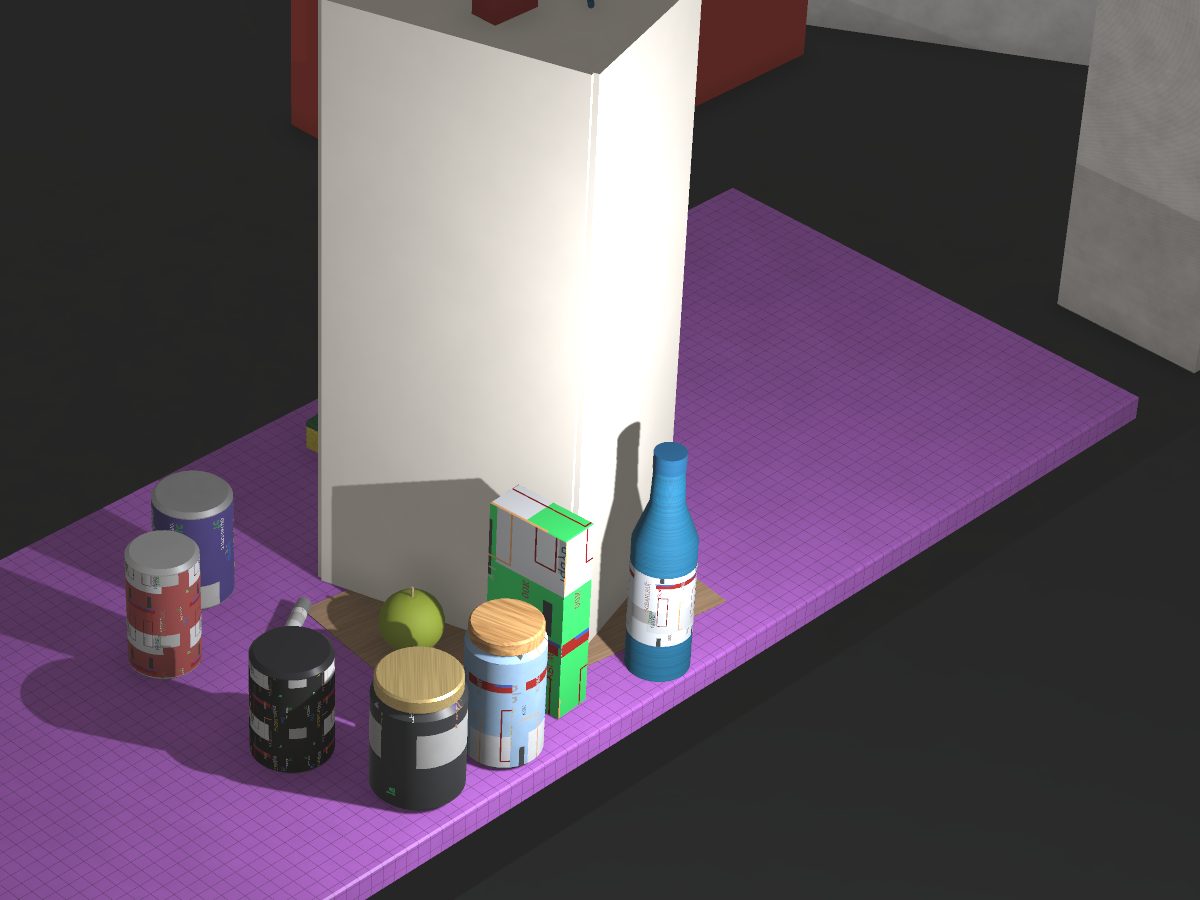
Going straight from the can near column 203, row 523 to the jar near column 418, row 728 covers 0.34 metres.
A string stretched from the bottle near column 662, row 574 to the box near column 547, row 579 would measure 0.12 metres.
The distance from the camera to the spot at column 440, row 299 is 3.23 metres.
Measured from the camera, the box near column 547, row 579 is 3.24 metres away.
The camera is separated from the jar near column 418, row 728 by 3.14 metres.
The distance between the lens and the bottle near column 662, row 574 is 3.29 metres.
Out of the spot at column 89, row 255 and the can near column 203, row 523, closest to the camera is the can near column 203, row 523.
